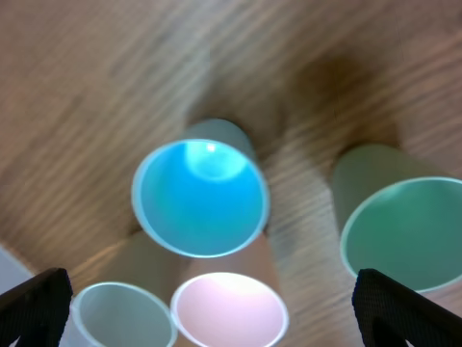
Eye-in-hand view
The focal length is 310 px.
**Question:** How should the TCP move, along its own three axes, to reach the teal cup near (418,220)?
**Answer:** 14.2 centimetres right, 4.5 centimetres down, 10.6 centimetres forward

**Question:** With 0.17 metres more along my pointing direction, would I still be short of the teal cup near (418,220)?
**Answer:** no

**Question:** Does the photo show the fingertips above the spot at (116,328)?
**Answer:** yes

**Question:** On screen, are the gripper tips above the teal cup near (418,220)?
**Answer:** no

